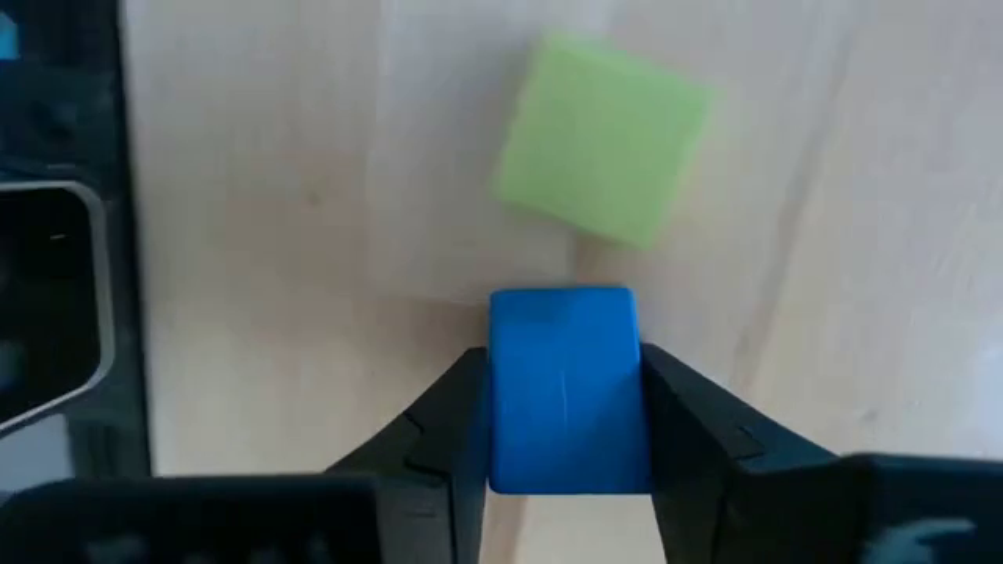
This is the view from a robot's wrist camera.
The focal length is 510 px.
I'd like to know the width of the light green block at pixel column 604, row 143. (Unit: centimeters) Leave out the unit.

3.2

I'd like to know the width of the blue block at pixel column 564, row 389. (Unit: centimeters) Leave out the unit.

2.7

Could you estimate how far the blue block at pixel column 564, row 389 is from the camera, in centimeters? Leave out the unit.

9.4

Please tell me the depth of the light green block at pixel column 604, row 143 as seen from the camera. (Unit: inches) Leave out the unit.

3.6

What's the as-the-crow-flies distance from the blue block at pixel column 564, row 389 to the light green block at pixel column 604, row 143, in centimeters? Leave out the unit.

4.5

